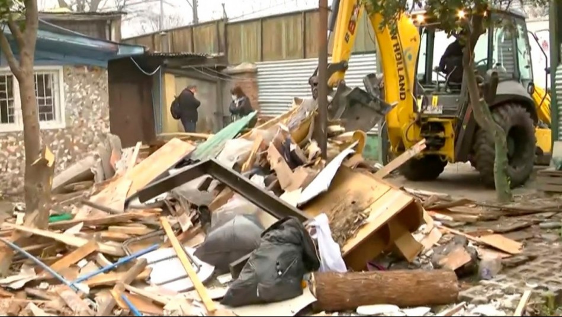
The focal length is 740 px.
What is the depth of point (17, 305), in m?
5.852
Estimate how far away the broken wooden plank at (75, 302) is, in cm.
585.5
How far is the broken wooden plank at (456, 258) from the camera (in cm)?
682.4
